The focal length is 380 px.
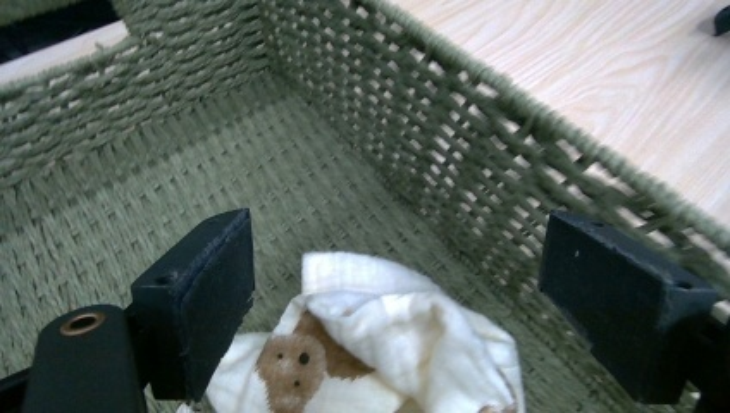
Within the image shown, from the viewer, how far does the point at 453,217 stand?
209mm

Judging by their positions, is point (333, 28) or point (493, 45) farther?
point (493, 45)

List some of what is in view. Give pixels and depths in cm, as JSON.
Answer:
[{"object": "bundled white cloth", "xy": [388, 353], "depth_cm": 16.2}]

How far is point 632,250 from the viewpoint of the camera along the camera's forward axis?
72 mm

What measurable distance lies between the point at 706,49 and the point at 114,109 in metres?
0.499

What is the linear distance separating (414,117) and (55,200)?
0.243 m

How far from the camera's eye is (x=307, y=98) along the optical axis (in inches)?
11.17

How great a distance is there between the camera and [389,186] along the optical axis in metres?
0.251

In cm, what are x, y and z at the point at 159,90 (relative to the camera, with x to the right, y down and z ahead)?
(-14.6, -8.3, 26.4)

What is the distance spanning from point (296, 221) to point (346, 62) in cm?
10.2

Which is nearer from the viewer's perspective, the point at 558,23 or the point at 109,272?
the point at 109,272

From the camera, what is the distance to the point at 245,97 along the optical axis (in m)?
0.295

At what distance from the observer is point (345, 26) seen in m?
0.195

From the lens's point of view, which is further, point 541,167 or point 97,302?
point 97,302

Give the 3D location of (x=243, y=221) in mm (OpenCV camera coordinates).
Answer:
(-29, 3, 90)

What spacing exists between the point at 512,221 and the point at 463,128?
4.8 cm

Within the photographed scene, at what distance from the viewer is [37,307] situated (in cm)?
21.2

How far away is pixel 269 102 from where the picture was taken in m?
0.292
